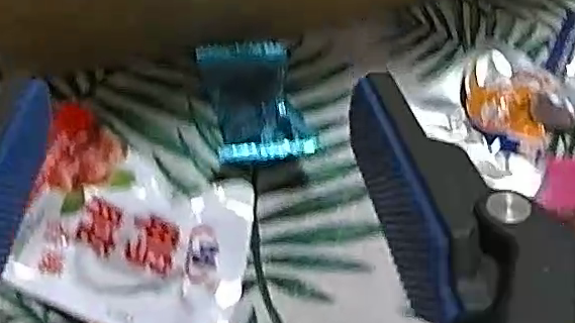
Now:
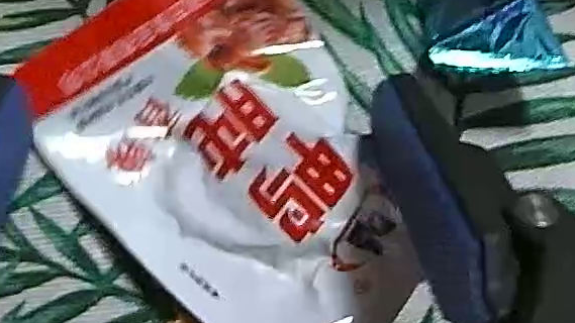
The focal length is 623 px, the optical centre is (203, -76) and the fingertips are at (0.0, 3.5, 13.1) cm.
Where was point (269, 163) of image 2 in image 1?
[129, 238]
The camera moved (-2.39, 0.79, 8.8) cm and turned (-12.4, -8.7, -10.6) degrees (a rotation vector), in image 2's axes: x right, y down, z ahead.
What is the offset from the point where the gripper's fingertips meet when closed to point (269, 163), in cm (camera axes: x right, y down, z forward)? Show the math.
Match in image 1: (129, 238)
Lens distortion: too large to triangulate
Depth ≈ 11.4 cm
Right of the camera ≈ 1.3 cm
Down from the camera ≈ 4.7 cm
Offset = (right, down, depth) − fingertips = (1.3, 4.7, 11.4) − (0.0, 3.5, 13.1) = (1.3, 1.2, -1.7) cm
Would the fingertips close on that exact spot? yes
